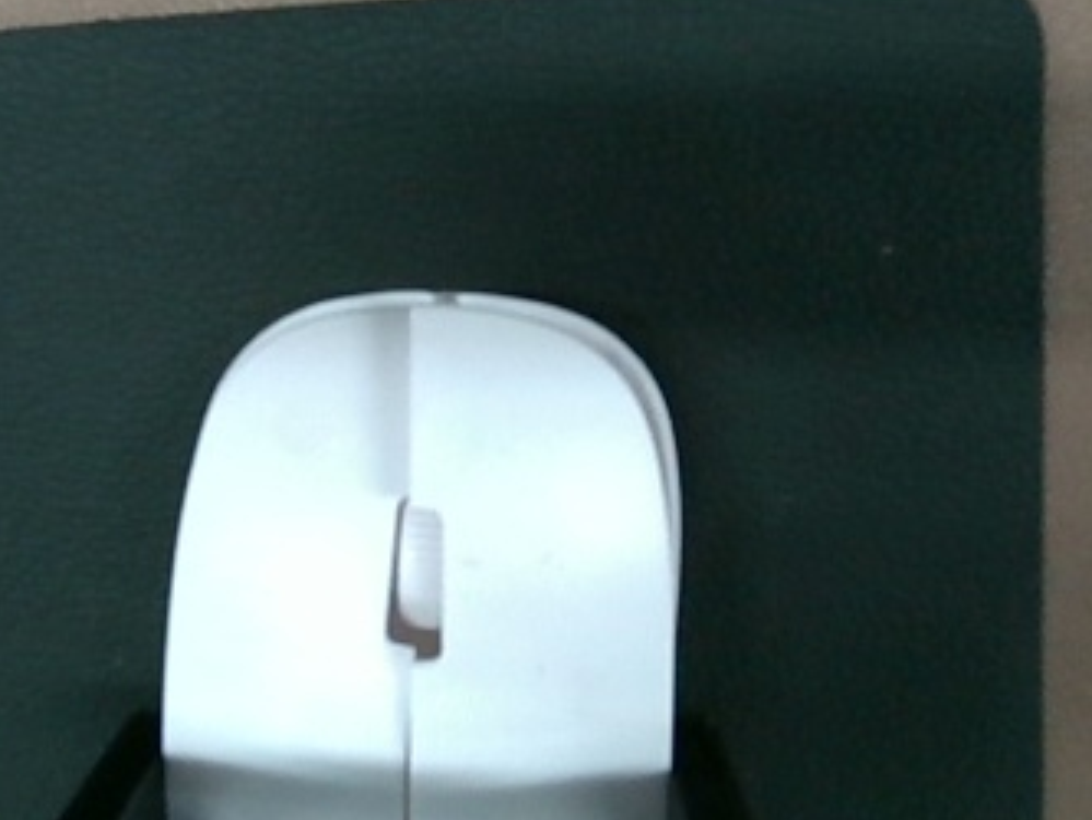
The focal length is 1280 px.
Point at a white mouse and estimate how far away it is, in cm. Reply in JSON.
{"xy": [427, 542], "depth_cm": 13.3}
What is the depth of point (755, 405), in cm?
15.2
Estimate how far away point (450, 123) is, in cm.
14.9
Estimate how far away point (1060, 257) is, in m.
0.148
